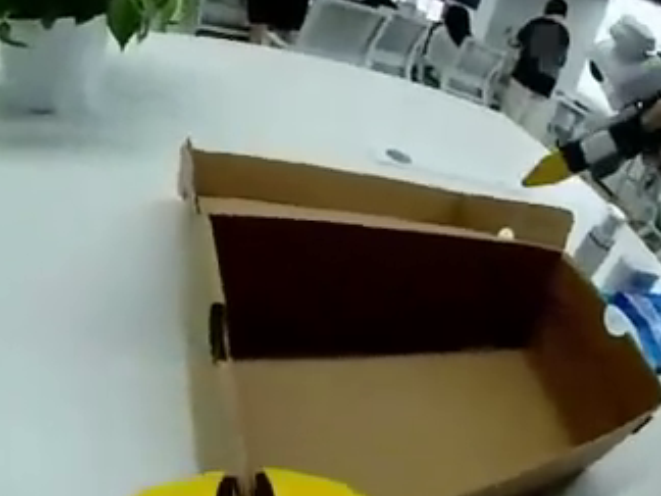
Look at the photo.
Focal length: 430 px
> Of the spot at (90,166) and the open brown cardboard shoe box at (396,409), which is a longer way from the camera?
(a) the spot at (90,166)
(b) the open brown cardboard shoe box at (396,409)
a
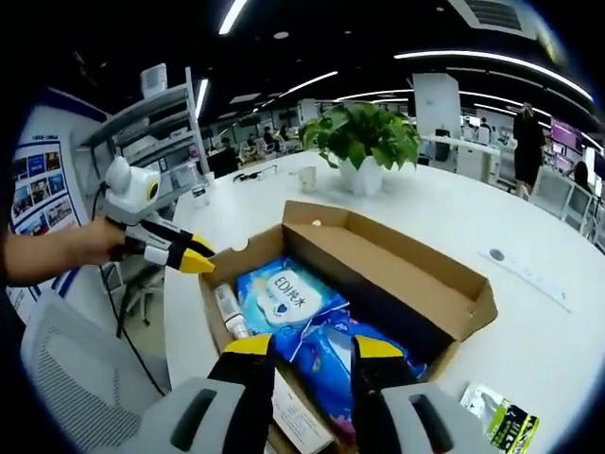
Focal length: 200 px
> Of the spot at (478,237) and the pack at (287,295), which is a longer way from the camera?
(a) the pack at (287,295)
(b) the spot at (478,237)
b
